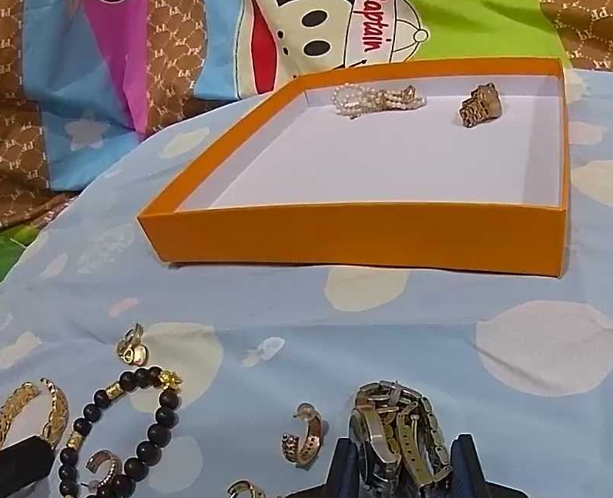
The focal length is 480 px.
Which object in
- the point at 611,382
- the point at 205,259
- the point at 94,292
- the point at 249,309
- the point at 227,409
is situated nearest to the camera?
the point at 611,382

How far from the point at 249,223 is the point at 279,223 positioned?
15 mm

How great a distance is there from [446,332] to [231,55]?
0.48 m

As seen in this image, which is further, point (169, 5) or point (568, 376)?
point (169, 5)

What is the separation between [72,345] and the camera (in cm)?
24.4

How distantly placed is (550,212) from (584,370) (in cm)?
5.6

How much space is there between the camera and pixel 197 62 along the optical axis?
56.7 centimetres

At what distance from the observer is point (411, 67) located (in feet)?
1.11

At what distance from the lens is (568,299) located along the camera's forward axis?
15.3 centimetres

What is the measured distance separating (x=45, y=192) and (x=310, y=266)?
568 millimetres

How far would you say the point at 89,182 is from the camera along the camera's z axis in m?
0.64

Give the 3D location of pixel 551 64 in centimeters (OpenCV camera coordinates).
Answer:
(16.3, -14.0, 28.9)

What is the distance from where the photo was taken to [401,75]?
34.7 centimetres

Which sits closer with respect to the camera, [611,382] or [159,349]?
[611,382]

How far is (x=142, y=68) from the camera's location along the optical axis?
2.051 feet

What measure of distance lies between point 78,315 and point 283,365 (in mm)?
161

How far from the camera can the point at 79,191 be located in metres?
0.65

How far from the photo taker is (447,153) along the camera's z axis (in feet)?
0.88

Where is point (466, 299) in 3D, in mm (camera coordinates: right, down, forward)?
(59, 18, 170)

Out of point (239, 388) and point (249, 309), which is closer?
point (239, 388)

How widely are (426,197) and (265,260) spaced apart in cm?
8.6

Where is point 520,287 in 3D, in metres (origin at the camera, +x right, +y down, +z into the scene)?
(0.080, 0.013, 0.166)

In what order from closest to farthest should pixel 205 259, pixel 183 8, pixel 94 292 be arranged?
pixel 205 259 → pixel 94 292 → pixel 183 8
